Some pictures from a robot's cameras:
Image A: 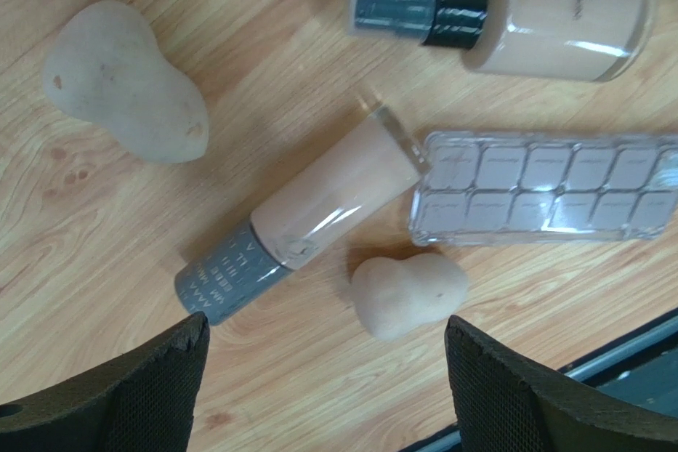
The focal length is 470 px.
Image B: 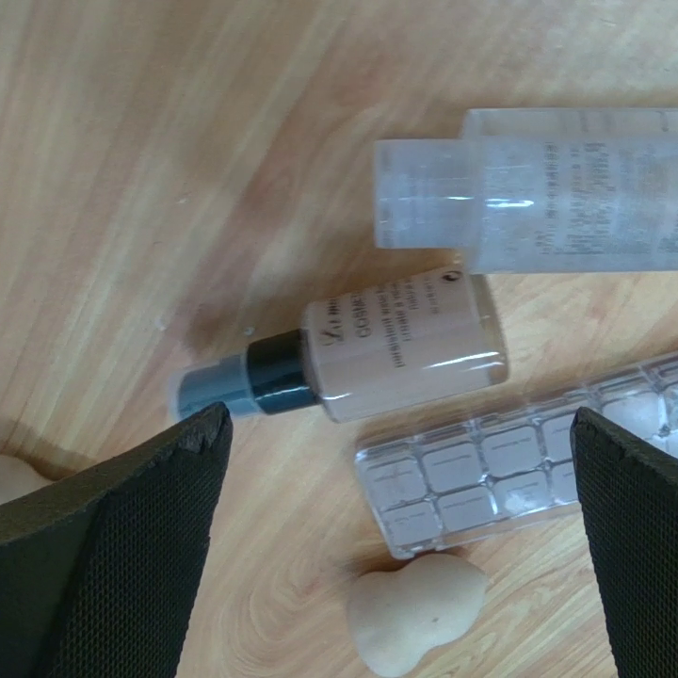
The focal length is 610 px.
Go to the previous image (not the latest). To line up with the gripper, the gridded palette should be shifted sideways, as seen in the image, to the left.
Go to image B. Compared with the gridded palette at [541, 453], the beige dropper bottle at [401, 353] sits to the left in the photo.
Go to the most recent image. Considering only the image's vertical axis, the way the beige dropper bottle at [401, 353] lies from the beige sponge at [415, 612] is up.
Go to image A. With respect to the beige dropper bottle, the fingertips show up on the left side of the frame.
